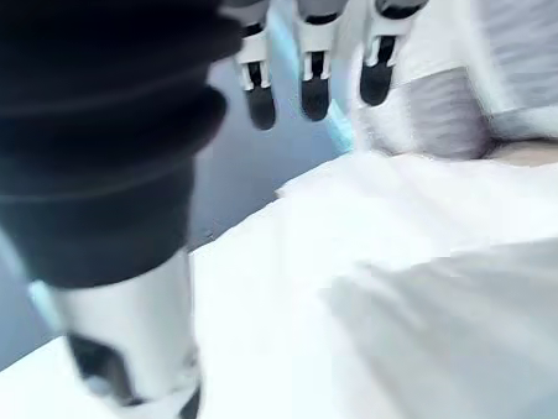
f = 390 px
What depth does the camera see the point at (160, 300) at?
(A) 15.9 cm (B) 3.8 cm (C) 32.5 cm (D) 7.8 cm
D
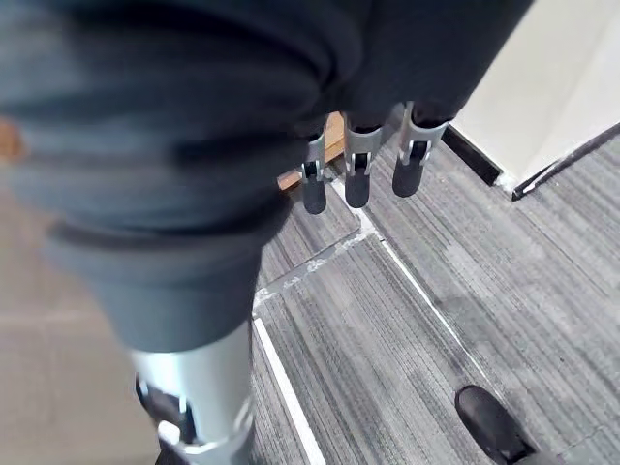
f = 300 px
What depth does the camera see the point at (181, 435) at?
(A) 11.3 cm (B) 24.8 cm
A
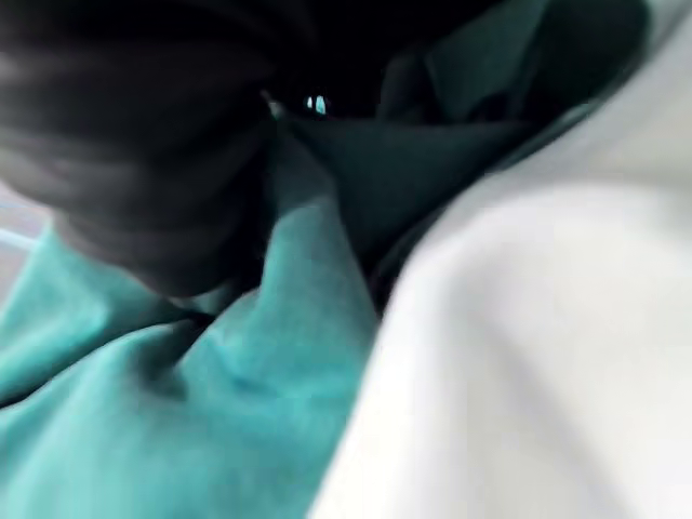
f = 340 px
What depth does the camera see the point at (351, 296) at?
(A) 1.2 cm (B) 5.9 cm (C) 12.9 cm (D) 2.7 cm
B
